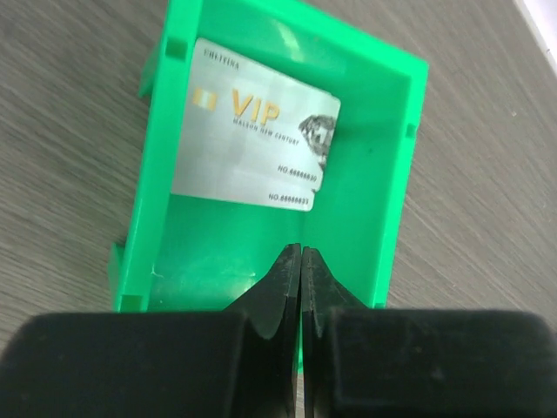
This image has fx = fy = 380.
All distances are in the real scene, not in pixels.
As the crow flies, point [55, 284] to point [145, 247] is 9.0cm.
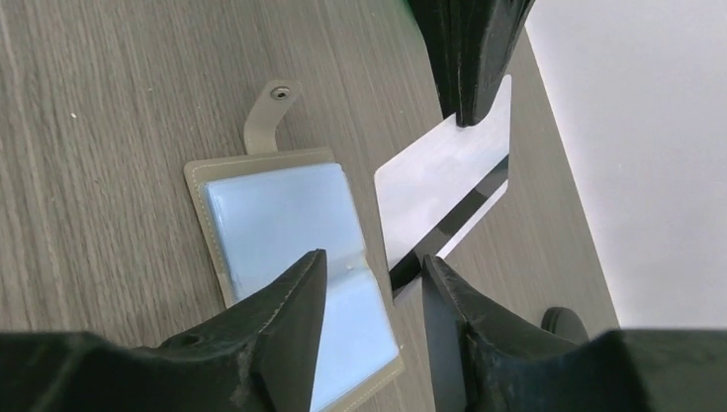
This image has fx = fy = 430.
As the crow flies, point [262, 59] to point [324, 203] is 10.2cm.
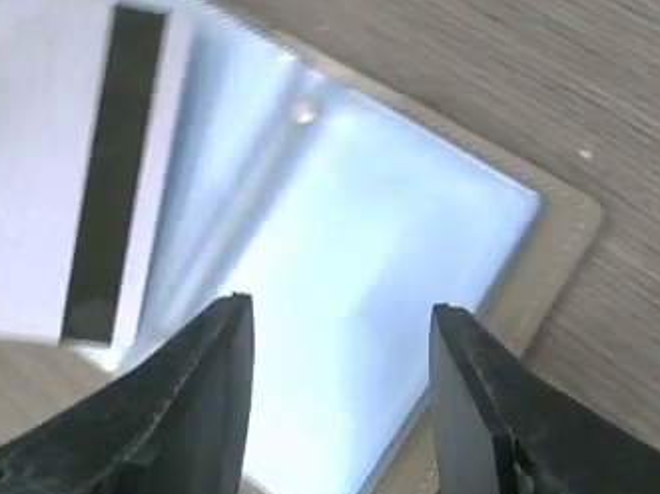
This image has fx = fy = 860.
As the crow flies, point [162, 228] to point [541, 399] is 14.9cm.
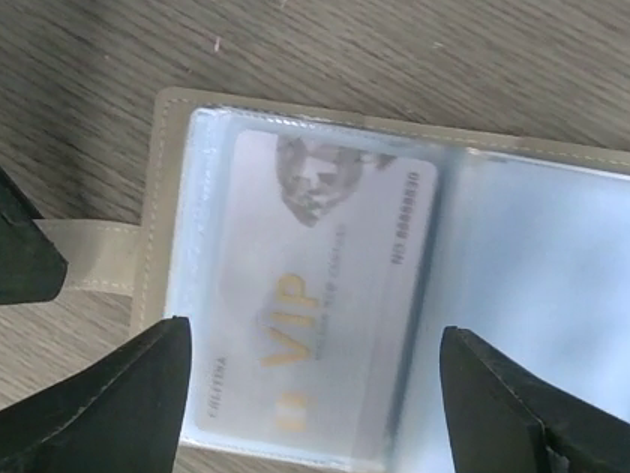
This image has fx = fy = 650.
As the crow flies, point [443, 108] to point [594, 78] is 4.0cm.
